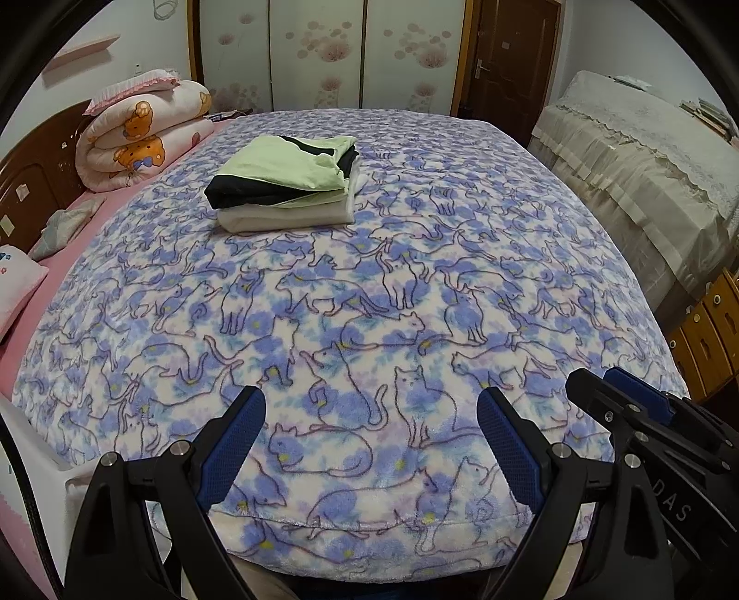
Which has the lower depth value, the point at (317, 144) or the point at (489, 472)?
The nearer one is the point at (489, 472).
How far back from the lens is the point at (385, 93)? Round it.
66 inches, roughly.
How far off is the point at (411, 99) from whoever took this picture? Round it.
Maybe 67 inches.
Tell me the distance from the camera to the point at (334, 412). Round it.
Roughly 12 inches.
